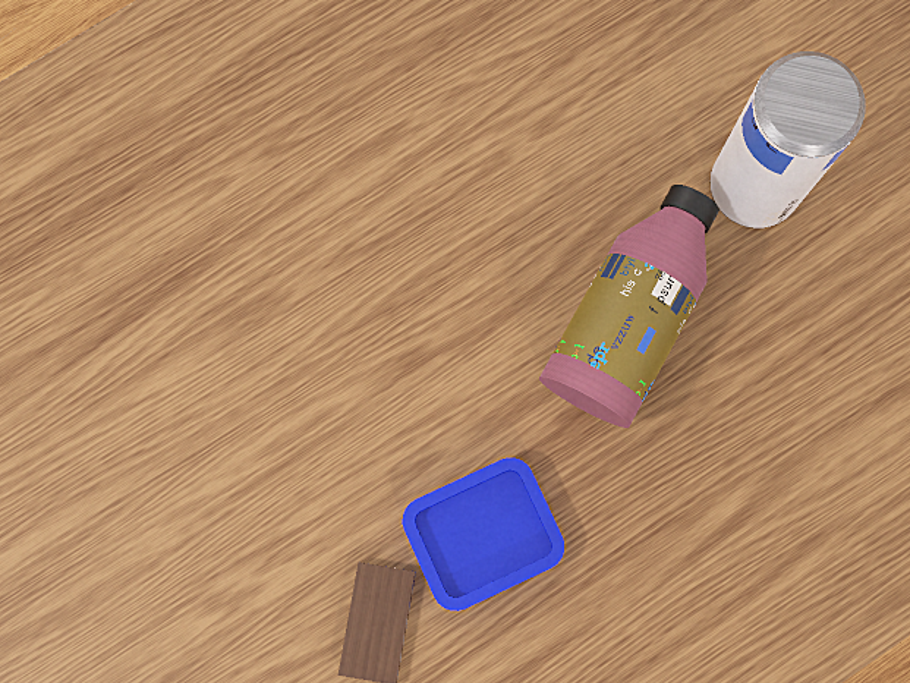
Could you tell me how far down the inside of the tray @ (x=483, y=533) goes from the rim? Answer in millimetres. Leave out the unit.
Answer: 8
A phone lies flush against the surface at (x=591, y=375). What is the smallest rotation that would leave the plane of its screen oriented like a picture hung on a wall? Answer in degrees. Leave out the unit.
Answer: 83
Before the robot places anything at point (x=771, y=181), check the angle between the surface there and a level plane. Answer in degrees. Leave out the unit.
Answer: 90
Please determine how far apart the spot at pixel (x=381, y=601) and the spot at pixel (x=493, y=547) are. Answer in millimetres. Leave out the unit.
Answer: 67
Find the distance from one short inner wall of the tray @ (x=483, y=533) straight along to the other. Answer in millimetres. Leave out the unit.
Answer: 63
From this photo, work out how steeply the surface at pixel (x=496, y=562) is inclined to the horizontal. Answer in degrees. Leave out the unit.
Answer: 0
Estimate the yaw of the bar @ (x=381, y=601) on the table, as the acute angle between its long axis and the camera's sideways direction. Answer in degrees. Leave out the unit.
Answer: 80
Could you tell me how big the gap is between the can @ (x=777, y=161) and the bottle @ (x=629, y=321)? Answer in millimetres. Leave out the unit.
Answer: 9
